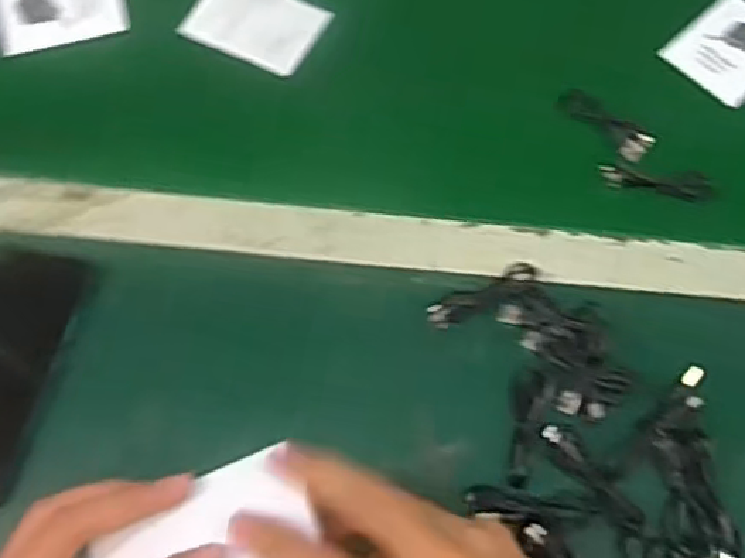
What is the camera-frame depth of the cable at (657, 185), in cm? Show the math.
Edge pixels: (601, 178), (715, 189)
Actual size across the view ≈ 8.2 cm
Apparent size = √((715 - 601)² + (189 - 178)²) = 115 px
Focal length ≈ 860 px
Depth = focal length × actual size / apparent size = 860 × 8.2 / 115 = 61.3 cm
